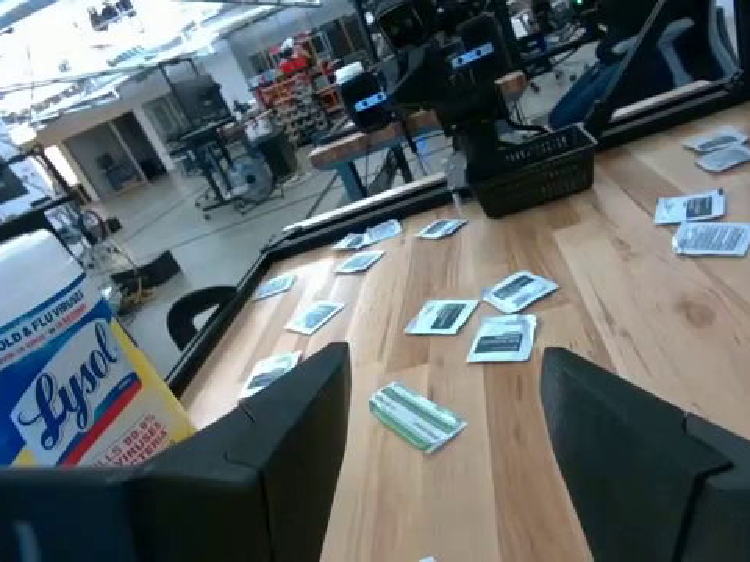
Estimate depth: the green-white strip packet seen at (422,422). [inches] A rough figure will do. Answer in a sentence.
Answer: Relative to the camera, the green-white strip packet seen at (422,422) sits at a depth of 14 in.
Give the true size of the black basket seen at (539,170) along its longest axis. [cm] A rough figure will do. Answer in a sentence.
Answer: The actual length of the black basket seen at (539,170) is close to 15 cm.
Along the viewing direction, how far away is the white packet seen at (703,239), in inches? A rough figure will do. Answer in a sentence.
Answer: The depth of the white packet seen at (703,239) is 17 in.
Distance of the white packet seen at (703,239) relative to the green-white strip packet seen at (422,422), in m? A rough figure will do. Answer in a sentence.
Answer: Measured in 3D, the distance from the green-white strip packet seen at (422,422) to the white packet seen at (703,239) is 0.30 m.
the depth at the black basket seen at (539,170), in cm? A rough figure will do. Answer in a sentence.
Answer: The black basket seen at (539,170) sits 63 cm from the camera.
